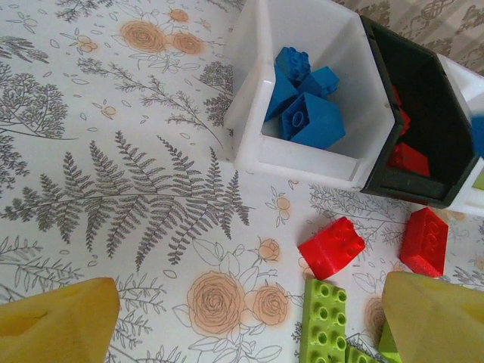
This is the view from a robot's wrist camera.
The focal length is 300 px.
**If each object's y is its pixel distance from the top edge of the image, which is nearer zero, the small blue plastic brick at <320, 83> or the lime brick at <323, 342>?
(a) the lime brick
(b) the small blue plastic brick**
(b)

**If the photo is rotated 90 degrees clockwise, which ends up farther right: the lime brick at <323, 342> or the small blue plastic brick at <320, 83>?
(a) the lime brick
(b) the small blue plastic brick**
(b)

